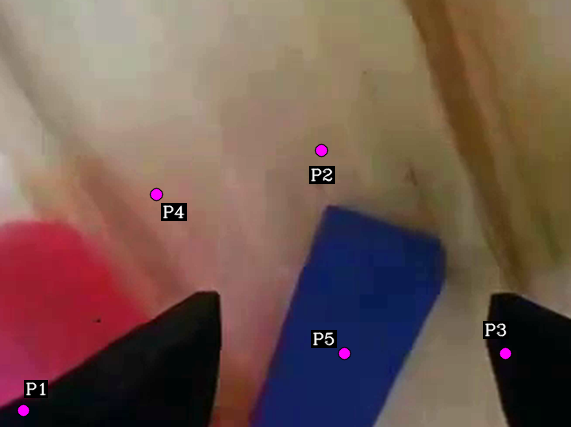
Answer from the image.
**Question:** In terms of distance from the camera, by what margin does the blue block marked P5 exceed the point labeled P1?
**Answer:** Around 6.0 cm deeper.

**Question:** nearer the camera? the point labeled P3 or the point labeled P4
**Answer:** The point labeled P3 is closer to the camera.

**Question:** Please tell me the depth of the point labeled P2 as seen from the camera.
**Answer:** The depth is 11.3 cm.

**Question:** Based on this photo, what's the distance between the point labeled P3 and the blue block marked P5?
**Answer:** 3.7 cm or so.

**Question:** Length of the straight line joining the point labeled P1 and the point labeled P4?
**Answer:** Just about 6.9 cm.

